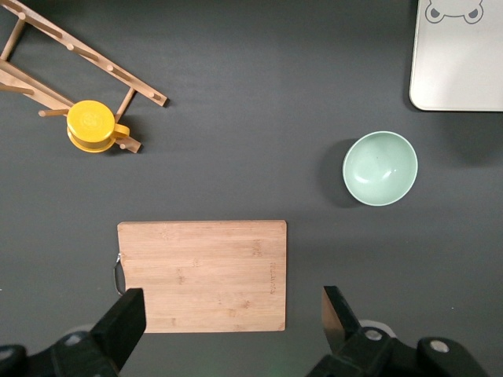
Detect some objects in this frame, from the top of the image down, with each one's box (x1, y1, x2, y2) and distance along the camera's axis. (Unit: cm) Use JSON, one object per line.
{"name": "white plastic tray", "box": [409, 0, 503, 112], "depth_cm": 55.9}
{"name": "wooden mug rack", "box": [0, 0, 168, 153], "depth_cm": 47.5}
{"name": "yellow mug", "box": [67, 101, 130, 153], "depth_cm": 46.5}
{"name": "mint green bowl", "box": [343, 131, 418, 206], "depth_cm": 58.1}
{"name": "wooden cutting board", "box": [118, 221, 287, 333], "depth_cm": 61.2}

